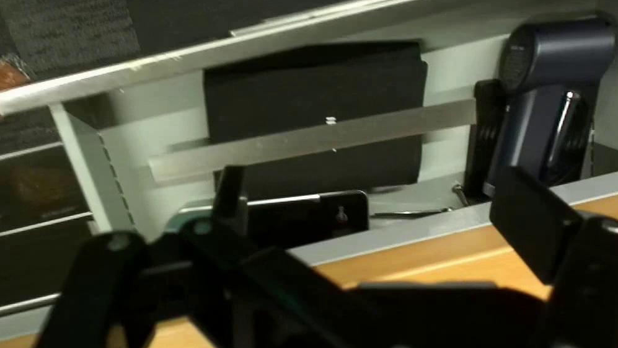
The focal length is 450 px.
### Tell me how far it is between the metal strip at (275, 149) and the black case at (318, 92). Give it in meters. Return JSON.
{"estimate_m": 0.073}

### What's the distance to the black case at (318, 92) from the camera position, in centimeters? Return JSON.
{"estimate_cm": 45.5}

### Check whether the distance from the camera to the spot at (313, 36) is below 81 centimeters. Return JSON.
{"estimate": true}

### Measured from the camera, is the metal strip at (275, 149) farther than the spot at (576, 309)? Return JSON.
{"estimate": true}

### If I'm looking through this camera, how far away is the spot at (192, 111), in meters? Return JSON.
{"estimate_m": 0.444}

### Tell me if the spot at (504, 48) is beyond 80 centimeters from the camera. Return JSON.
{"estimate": false}

